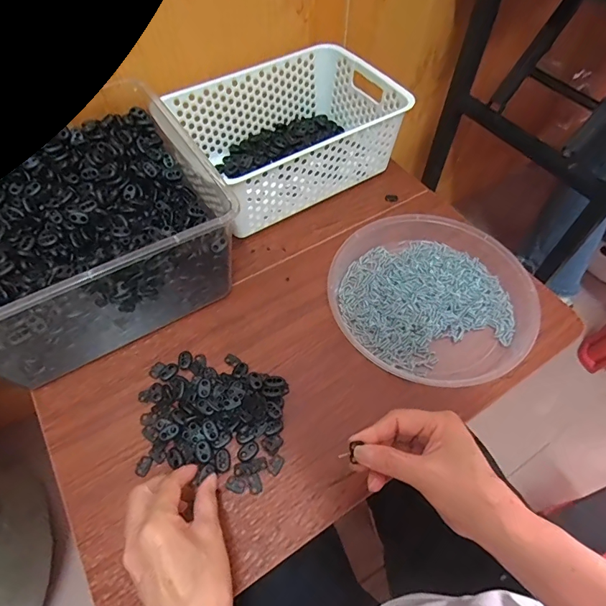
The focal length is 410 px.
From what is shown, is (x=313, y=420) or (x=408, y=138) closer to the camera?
(x=313, y=420)

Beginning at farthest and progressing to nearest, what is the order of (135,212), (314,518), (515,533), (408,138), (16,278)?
(408,138)
(135,212)
(16,278)
(314,518)
(515,533)

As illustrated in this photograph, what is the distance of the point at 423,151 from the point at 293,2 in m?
0.503

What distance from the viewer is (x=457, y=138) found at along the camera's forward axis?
119.3 cm

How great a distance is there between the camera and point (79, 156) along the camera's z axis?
49.3cm

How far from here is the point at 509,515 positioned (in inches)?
11.60

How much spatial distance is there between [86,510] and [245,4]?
2.177 ft

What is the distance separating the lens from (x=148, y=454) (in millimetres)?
406

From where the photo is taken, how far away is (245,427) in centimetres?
40.8

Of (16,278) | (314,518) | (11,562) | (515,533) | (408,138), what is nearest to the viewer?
(515,533)

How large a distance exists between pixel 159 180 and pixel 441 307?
14.79 inches

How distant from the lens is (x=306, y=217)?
1.950ft

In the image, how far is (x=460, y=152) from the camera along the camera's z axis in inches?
48.33

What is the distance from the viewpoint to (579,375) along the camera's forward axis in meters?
1.031

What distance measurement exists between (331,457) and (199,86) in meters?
0.516

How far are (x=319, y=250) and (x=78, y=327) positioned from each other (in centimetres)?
30.1

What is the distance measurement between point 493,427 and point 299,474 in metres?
0.836

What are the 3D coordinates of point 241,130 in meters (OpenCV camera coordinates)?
(-0.097, -0.273, 0.651)

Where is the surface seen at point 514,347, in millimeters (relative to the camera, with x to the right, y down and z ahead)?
(241, 50, 468)

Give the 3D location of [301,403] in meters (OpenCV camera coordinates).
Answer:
(-0.001, 0.106, 0.434)

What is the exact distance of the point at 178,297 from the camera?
1.510 feet

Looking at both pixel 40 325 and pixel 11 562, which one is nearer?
pixel 40 325

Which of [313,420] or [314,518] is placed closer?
[314,518]
